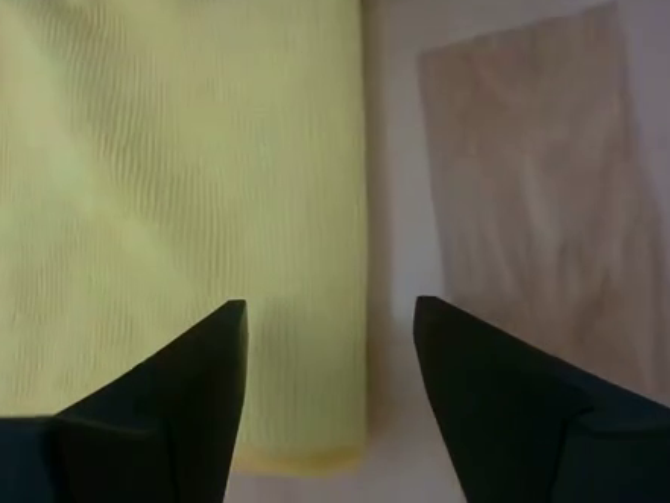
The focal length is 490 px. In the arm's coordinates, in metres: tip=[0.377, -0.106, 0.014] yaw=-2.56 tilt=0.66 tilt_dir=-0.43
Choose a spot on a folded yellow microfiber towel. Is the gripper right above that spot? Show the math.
Folded yellow microfiber towel: pixel (149, 184)
Going straight down, the gripper lands at: (347, 321)
Error right in the picture ~ -0.054 m
Error up in the picture ~ 0.039 m
Picture right, in the arm's axes = (cos(yaw), sin(yaw)) = (cos(-2.56), sin(-2.56)) = (-0.836, -0.549)
Picture up, in the arm's axes = (-sin(yaw), cos(yaw)) = (0.549, -0.836)
Move = error right * picture right + error up * picture up = -0.054 * (-0.836, -0.549) + 0.039 * (0.549, -0.836) = (0.067, -0.003) m
New position = tip + move = (0.377, -0.106) + (0.067, -0.003) = (0.444, -0.109) m
Length of the move = sqrt(0.067**2 + (-0.003)**2) = 0.067 m
Lined up (within 0.02 m)? 0.067 >= 0.02, so no
